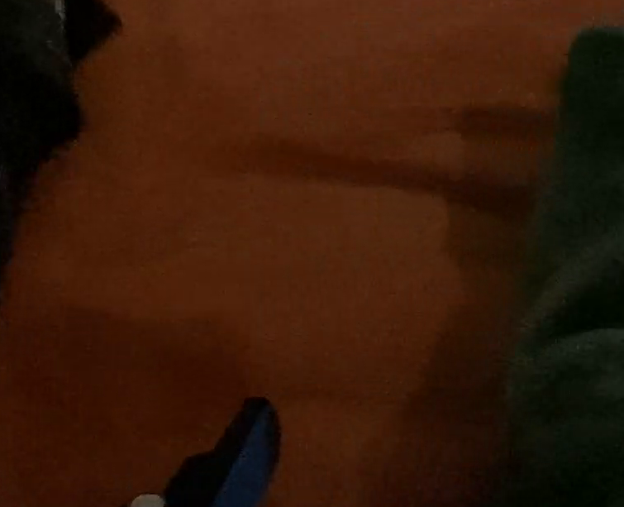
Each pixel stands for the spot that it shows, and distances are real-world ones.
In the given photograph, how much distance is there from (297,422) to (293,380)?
1.6cm

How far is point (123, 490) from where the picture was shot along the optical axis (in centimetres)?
18.1

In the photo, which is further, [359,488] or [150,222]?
[150,222]

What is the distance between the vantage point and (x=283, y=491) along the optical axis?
168mm

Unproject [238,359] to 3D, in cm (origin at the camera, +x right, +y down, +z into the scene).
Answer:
(-2.9, 4.0, 19.4)

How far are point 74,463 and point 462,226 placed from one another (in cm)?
19.3

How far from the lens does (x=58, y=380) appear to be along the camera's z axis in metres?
0.213

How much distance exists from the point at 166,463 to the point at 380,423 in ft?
0.281

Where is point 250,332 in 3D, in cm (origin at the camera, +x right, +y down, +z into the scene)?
(-2.4, 3.1, 19.7)

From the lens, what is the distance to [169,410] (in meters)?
0.192

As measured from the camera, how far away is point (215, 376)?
0.193 m

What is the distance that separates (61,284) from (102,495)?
10.8 cm

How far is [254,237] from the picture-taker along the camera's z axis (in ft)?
0.712

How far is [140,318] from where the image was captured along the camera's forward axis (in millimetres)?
215

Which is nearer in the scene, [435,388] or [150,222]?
[435,388]

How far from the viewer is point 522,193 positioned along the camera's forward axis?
0.191m

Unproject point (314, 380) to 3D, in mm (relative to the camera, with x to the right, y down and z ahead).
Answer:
(0, 46, 183)

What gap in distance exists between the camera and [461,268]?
187 mm

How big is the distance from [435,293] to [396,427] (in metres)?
0.052
